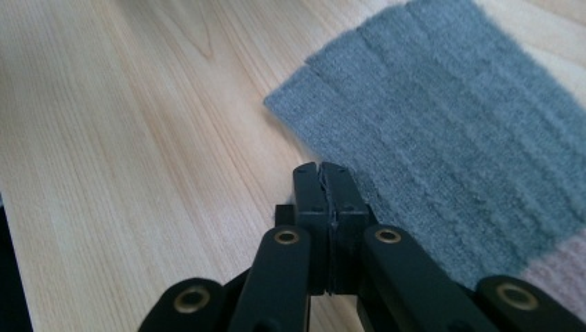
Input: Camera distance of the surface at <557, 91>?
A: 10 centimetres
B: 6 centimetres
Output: A
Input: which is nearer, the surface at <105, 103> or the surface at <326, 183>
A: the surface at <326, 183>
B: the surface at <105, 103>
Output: A
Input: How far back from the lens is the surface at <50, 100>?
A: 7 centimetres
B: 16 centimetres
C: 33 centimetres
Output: B
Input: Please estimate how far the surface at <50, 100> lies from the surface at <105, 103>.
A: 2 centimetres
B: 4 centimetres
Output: B
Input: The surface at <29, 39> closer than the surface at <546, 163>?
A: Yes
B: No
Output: B
